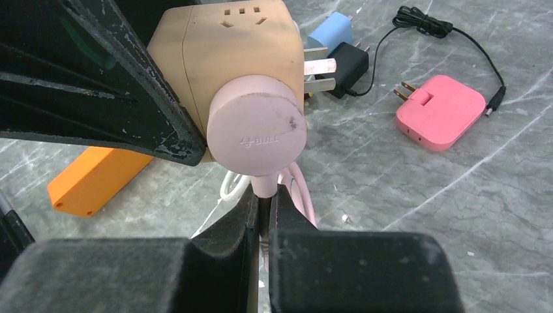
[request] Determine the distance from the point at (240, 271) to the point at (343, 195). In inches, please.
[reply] 8.8 inches
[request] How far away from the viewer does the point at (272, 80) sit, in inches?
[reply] 4.0 inches
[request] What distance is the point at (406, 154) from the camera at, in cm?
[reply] 26.1 centimeters
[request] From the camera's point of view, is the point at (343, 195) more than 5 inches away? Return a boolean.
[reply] true
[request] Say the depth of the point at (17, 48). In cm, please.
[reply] 8.1 centimeters
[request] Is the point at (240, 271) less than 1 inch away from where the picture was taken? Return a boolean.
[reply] false
